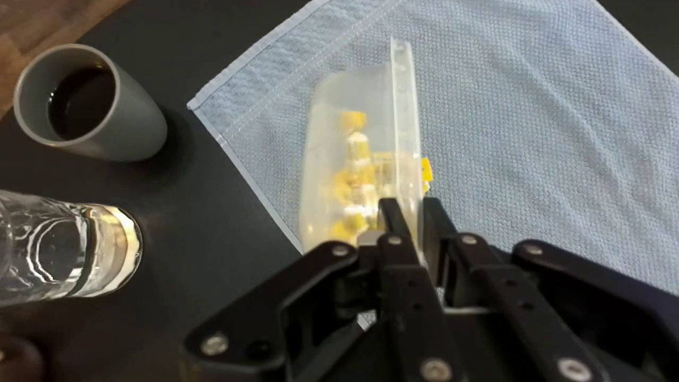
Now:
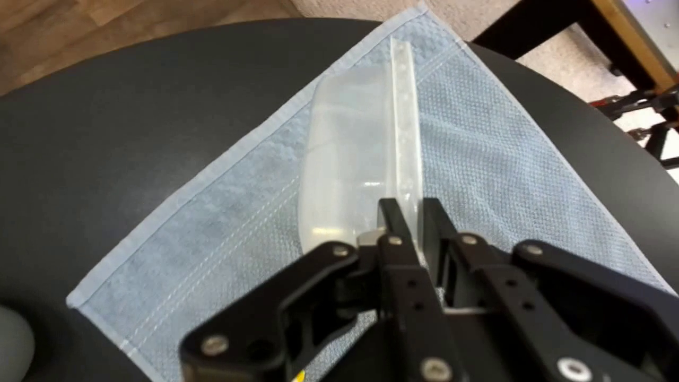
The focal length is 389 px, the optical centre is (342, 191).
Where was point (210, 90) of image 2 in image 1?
out of view
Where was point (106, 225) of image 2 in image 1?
[215, 65]
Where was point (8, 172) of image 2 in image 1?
[163, 32]
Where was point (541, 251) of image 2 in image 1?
on the gripper
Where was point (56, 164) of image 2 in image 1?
[189, 27]
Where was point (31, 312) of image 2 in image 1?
[169, 116]
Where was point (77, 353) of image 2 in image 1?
[193, 144]
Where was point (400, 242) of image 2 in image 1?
on the gripper
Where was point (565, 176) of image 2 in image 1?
[609, 33]
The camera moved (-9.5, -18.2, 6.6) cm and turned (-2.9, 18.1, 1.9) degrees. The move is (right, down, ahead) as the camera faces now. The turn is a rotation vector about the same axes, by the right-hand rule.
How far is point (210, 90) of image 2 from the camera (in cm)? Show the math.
In image 1: out of view, so can't triangulate
Estimated depth ≈ 32.9 cm
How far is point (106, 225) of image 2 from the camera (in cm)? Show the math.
In image 1: (215, 65)
Lens distortion: small
With the camera's turn undone = (215, 65) rotated by (2.9, -18.1, -1.9) degrees = (47, 25)
Parallax in y = 25 - 225 = -200 px
Pixels from centre = 25 - 191 = -166 px
Depth = (focal length * move down - pixels from centre * move ahead) / parallax = (389 * (-18.2) - (-166) * 6.6) / (-200) = (-7079.8 - (-1095.6)) / (-200) = -5984.2 / (-200) = 29.9 cm
